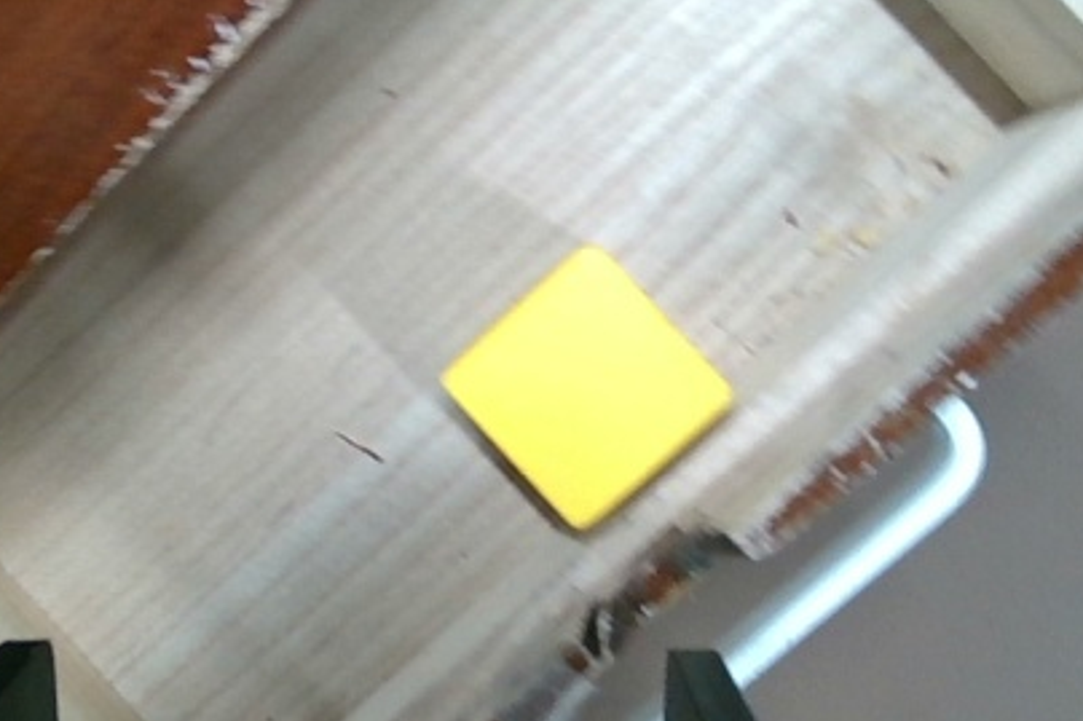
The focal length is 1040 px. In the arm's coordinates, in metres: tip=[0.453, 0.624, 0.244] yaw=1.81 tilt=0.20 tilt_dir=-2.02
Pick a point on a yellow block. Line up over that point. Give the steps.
Yellow block: pixel (583, 384)
Spot straight below the gripper: (470, 509)
Gap right in the image ≈ 0.032 m
Gap up in the image ≈ 0.039 m
Image right, in the arm's axes = (cos(yaw), sin(yaw)) = (cos(1.81), sin(1.81)) = (-0.237, 0.972)
Image up, in the arm's axes = (-sin(yaw), cos(yaw)) = (-0.972, -0.237)
Move = gap right × image right + gap up × image up = 0.032 × (-0.237, 0.972) + 0.039 × (-0.972, -0.237) = (-0.045, 0.022) m
New position = tip + move = (0.453, 0.624) + (-0.045, 0.022) = (0.408, 0.646) m
Distance to move = √((-0.045)² + 0.022²) = 0.050 m
Lined up to begin with (within 0.02 m)? 0.050 ≥ 0.02, so no
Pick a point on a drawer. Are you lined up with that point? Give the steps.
Drawer: pixel (703, 12)
Spot straight below the gripper: (470, 509)
Gap right in the image ≈ 0.065 m
Gap up in the image ≈ 0.137 m
Image right, in the arm's axes = (cos(yaw), sin(yaw)) = (cos(1.81), sin(1.81)) = (-0.237, 0.972)
Image up, in the arm's axes = (-sin(yaw), cos(yaw)) = (-0.972, -0.237)
Move = gap right × image right + gap up × image up = 0.065 × (-0.237, 0.972) + 0.137 × (-0.972, -0.237) = (-0.149, 0.031) m
New position = tip + move = (0.453, 0.624) + (-0.149, 0.031) = (0.304, 0.655) m
Distance to move = √((-0.149)² + 0.031²) = 0.152 m
Lined up (within 0.02 m)? 0.152 ≥ 0.02, so no
